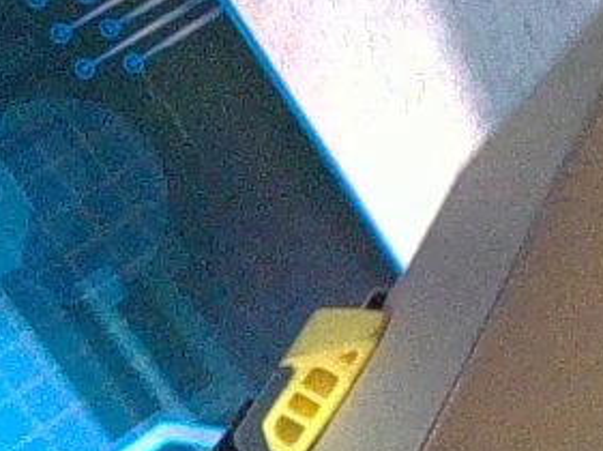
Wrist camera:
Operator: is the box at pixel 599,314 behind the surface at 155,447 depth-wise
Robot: nope
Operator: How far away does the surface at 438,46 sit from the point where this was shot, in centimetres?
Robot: The surface at 438,46 is at a depth of 41cm.
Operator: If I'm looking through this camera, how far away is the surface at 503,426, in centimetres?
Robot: The z-distance from the camera to the surface at 503,426 is 13cm.
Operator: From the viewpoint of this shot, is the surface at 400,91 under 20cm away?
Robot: nope
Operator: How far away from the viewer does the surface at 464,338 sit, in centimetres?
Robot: Looking through the camera, the surface at 464,338 is about 14cm away.
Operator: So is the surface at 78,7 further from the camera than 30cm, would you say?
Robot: yep
